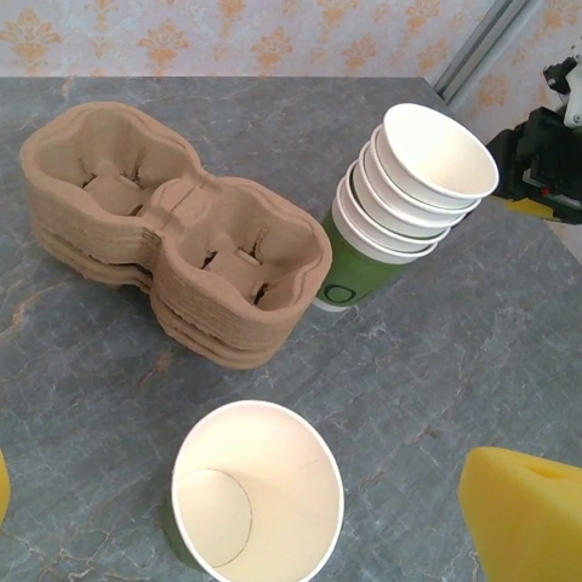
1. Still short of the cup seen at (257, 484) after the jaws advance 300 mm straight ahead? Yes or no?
No
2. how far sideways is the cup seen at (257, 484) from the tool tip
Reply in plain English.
Probably 16 mm to the right.
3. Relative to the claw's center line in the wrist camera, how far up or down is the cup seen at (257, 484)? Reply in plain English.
Move 173 mm down.
